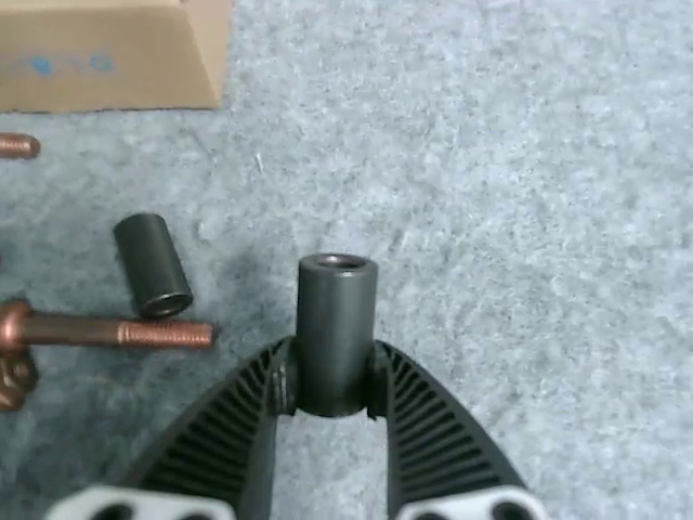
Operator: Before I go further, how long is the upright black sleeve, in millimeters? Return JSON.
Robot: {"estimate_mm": 40}
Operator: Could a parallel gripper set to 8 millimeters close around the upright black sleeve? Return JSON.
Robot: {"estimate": false}
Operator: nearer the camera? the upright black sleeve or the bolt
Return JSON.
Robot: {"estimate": "upright black sleeve"}
